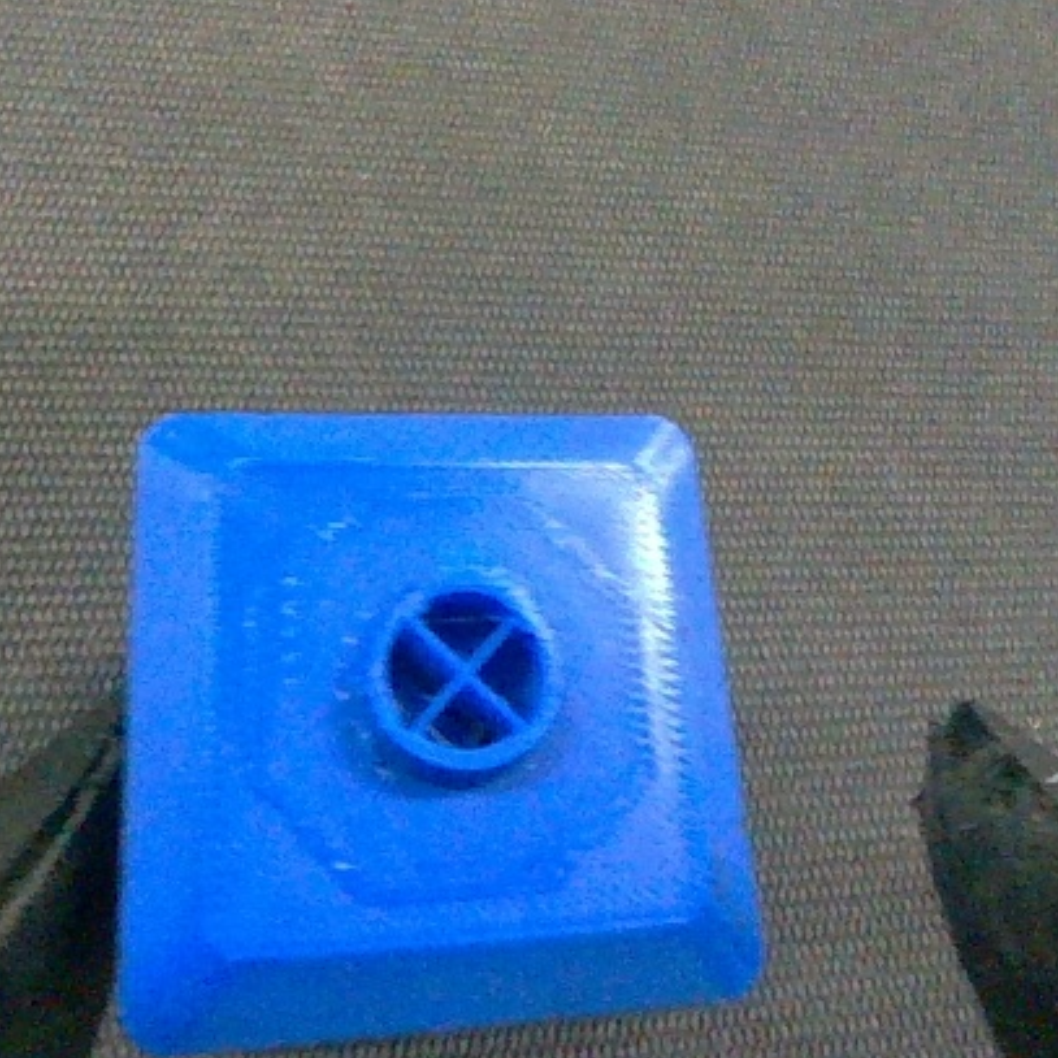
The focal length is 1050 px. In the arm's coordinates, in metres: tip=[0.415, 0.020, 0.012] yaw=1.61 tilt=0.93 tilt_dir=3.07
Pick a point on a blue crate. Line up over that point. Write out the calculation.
Blue crate: at (438, 781)
Spot straight below the gripper: (540, 731)
Offset right in the picture ≈ -0.013 m
Offset up in the picture ≈ -0.008 m
Picture right, in the arm's axes = (cos(yaw), sin(yaw)) = (cos(1.61), sin(1.61)) = (-0.039, 0.999)
Picture up, in the arm's axes = (-sin(yaw), cos(yaw)) = (-0.999, -0.039)
Move = offset right × picture right + offset up × picture up = -0.013 × (-0.039, 0.999) + (-0.008) × (-0.999, -0.039) = (0.008, -0.013) m
New position = tip + move = (0.415, 0.020) + (0.008, -0.013) = (0.423, 0.007) m
Distance to move = √(0.008² + (-0.013)²) = 0.015 m
Already lined up (within 0.02 m)? 0.015 < 0.02, so yes
